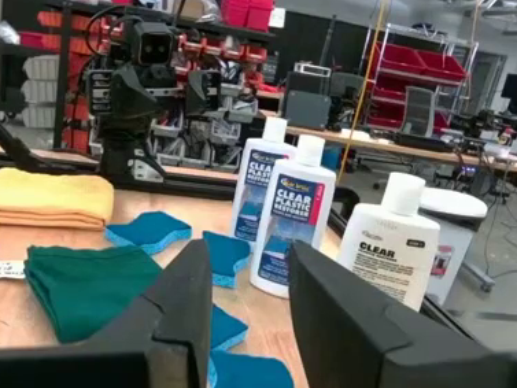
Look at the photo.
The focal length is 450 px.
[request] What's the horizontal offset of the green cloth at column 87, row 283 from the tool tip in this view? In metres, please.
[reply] 0.127 metres to the left
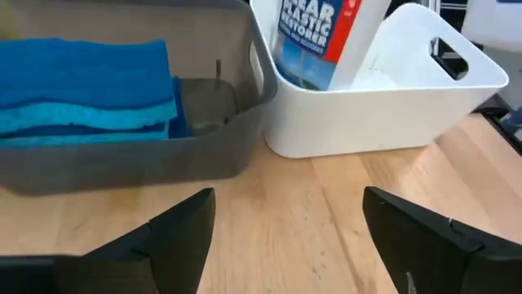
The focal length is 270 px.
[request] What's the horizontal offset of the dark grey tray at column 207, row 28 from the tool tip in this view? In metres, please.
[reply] 0.061 metres to the left
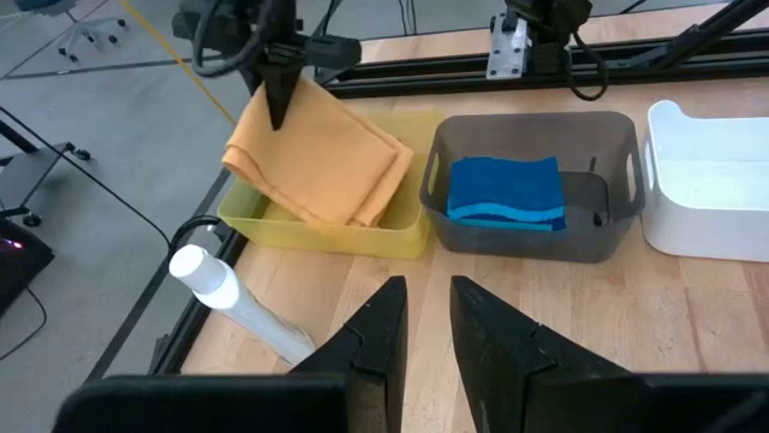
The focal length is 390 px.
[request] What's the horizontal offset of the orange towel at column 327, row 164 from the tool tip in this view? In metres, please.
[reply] 0.079 metres to the left
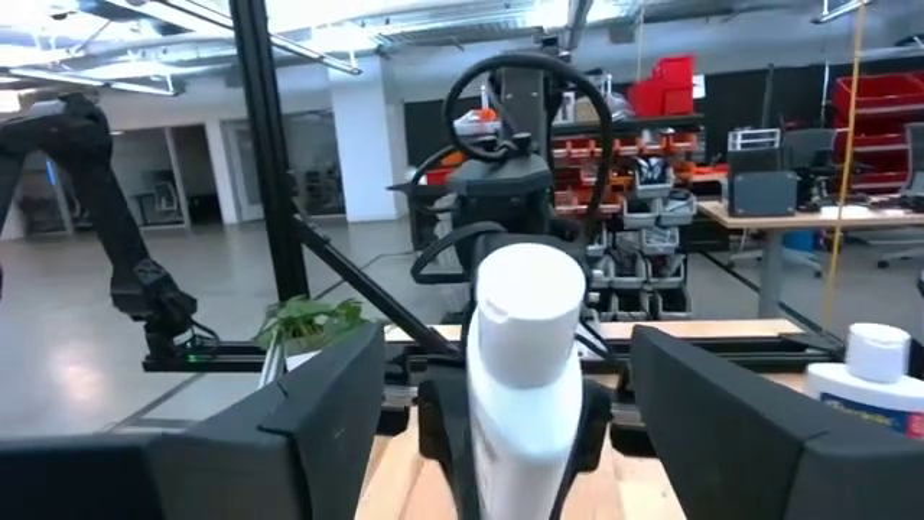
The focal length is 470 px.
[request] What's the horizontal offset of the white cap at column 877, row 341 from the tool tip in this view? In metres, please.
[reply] 0.243 metres to the right
